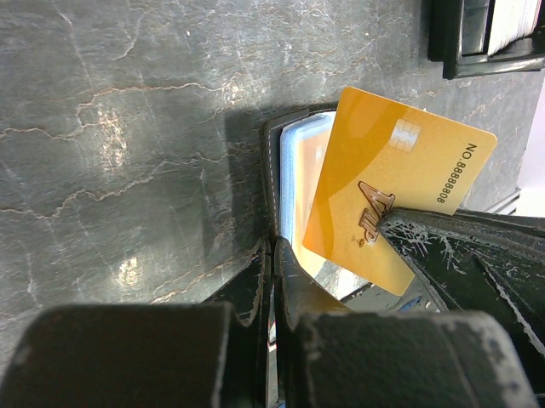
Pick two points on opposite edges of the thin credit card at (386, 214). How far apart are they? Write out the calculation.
True size: about 8.2 cm
Edge pixels: (366, 278), (421, 111)
Size in the image = sqrt((421 - 366)^2 + (278 - 111)^2) = 176 px
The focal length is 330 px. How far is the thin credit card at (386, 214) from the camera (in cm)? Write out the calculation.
Distance from the camera = focal length * true size / size in the image = 330 * 8.2 / 176 = 15.4 cm
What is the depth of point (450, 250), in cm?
12.3
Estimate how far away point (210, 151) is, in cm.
15.5
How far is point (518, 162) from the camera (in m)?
0.607
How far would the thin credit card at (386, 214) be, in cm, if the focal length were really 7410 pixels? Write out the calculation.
Distance from the camera = focal length * true size / size in the image = 7410 * 8.2 / 176 = 345.2 cm
